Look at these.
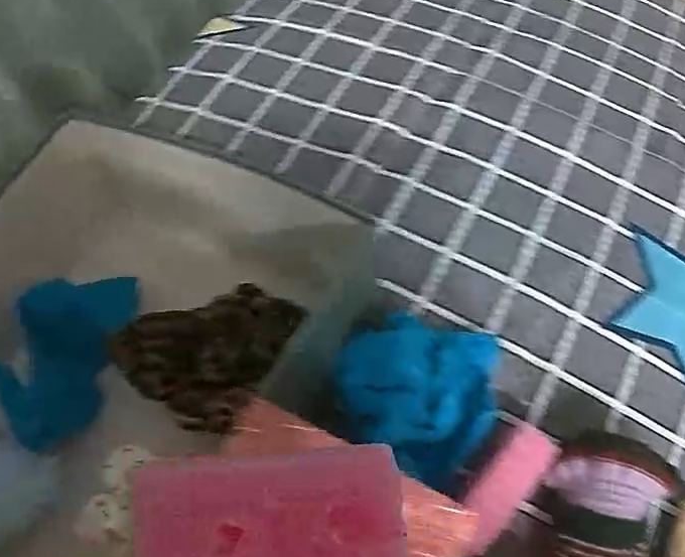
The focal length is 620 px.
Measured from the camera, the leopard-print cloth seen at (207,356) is 0.30 m away.
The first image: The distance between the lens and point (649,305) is 0.35 m.
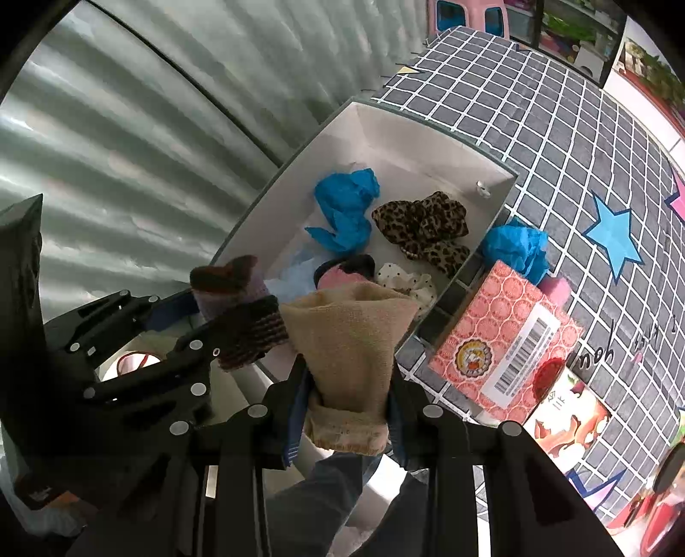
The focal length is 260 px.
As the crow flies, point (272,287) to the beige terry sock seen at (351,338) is 0.19 m.
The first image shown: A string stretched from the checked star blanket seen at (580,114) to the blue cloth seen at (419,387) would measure 0.27 m.
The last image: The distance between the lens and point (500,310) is 0.13 m.
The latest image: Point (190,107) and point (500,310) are 0.80 m apart.
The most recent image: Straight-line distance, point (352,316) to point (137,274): 0.90 m.
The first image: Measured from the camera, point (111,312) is 0.34 m away.
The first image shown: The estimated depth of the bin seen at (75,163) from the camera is 0.36 m.
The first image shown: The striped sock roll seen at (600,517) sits 0.25 m from the camera.
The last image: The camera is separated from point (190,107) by 0.49 m.
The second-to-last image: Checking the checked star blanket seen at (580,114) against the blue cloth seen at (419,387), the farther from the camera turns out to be the checked star blanket.
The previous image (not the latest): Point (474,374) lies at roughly 0.31 m from the camera.
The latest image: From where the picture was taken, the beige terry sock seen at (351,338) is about 0.09 m away.
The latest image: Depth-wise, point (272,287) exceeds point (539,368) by 0.15 m.
